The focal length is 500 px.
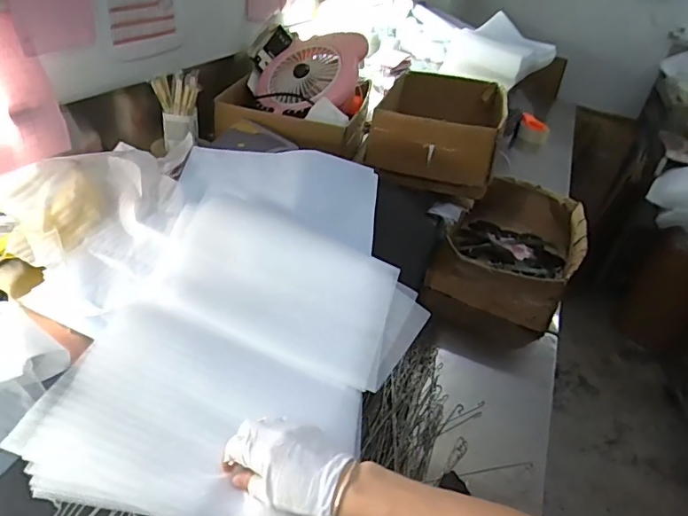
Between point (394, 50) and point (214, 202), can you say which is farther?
point (394, 50)

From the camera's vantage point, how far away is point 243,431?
0.493 m

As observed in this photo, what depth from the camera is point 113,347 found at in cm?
58.5

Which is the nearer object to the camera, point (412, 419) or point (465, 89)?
point (412, 419)

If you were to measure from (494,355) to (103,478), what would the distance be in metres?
0.784

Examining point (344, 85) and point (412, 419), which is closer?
point (412, 419)

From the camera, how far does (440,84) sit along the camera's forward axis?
1.314 m

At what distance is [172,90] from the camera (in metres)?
0.958

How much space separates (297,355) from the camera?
2.037ft

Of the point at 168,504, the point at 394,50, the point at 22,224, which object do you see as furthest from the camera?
the point at 394,50

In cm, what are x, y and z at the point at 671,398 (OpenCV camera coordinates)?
(139.6, 59.9, 211.6)

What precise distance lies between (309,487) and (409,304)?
0.928 ft

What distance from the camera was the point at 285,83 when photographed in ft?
3.835

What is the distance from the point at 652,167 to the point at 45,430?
99.86 inches

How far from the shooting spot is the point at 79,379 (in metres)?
0.547

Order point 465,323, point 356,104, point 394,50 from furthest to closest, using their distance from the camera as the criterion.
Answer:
point 394,50 → point 356,104 → point 465,323

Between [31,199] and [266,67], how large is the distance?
2.272 feet

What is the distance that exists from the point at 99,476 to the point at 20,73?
0.587 meters

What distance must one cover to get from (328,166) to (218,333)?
0.348 meters

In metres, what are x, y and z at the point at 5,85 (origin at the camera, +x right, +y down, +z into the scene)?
(-0.478, -0.244, 0.702)

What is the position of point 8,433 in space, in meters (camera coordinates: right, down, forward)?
(-0.339, 0.177, 0.501)

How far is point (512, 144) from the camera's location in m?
2.055

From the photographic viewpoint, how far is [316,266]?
0.693m
